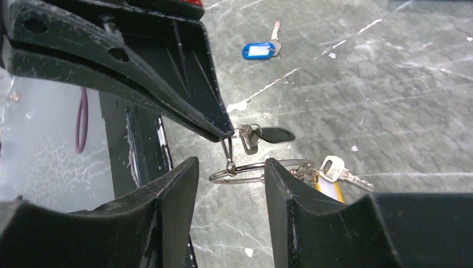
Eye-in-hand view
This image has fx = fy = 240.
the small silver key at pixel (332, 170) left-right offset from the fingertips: right 101 millimetres
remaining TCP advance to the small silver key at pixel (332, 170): 50 millimetres
